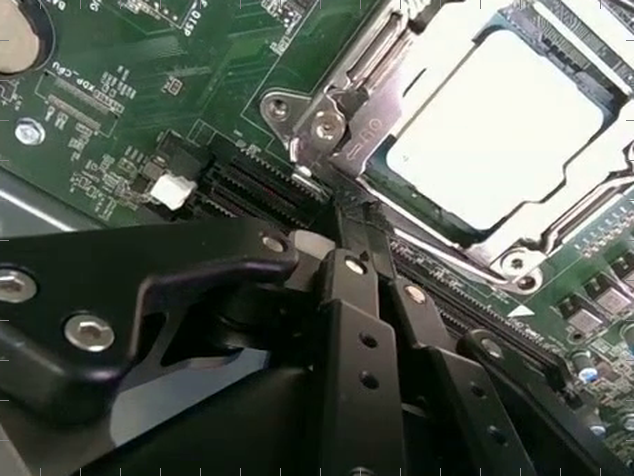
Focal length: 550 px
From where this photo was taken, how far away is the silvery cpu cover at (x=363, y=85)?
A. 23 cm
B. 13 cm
B. 13 cm

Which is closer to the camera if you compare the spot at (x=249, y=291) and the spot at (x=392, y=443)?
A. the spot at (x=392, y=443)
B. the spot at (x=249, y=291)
A. the spot at (x=392, y=443)

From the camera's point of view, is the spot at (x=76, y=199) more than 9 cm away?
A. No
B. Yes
B. Yes

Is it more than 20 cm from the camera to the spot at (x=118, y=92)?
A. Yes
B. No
B. No

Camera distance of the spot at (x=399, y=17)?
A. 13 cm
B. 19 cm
A. 13 cm

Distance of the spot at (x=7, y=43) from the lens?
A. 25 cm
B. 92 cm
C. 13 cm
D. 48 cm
C. 13 cm

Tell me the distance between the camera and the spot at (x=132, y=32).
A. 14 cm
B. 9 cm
A. 14 cm

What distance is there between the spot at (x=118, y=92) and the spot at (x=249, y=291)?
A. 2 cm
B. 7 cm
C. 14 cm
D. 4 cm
B. 7 cm

